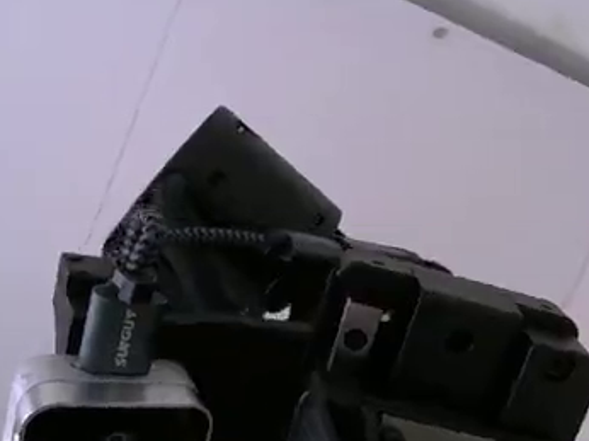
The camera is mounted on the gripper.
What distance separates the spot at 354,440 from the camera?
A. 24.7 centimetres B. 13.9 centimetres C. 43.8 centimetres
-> B
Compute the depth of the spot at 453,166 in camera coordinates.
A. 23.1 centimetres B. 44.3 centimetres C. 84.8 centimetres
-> C
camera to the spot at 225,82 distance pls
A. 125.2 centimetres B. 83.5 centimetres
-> B
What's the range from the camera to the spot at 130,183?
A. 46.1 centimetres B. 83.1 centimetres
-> B
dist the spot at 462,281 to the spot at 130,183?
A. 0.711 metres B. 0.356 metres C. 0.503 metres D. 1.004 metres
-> A
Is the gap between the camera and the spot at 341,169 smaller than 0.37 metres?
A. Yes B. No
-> B
